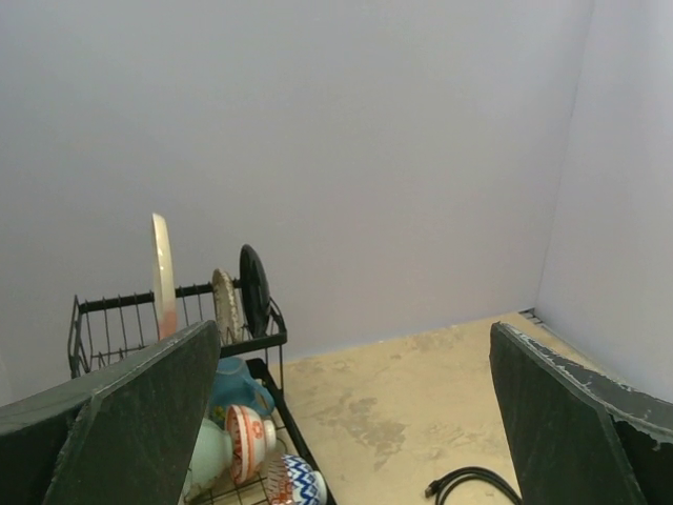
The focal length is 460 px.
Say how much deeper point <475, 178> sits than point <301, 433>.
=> 0.292 meters
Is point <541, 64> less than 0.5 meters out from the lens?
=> no
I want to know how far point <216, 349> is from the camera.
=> 0.151 meters
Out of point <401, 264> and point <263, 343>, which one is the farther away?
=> point <401, 264>
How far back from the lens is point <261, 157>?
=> 0.855 meters
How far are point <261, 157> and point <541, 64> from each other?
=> 0.649 meters
